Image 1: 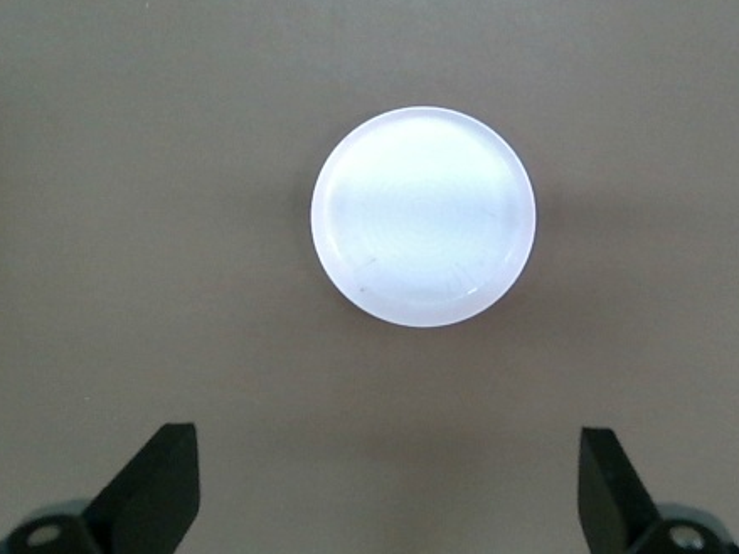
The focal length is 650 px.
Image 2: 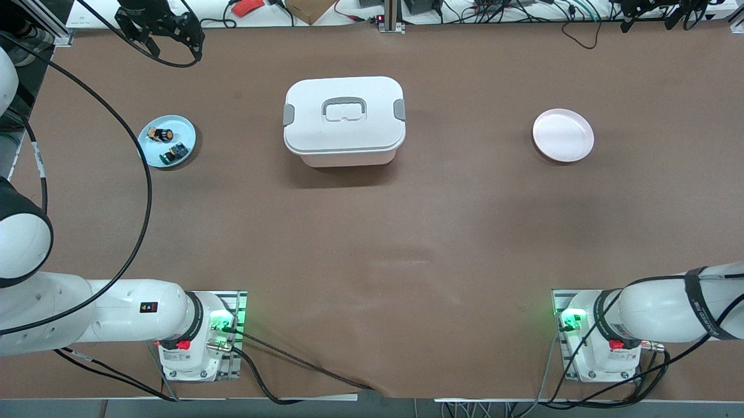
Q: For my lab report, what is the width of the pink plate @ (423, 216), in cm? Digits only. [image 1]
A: 18.5
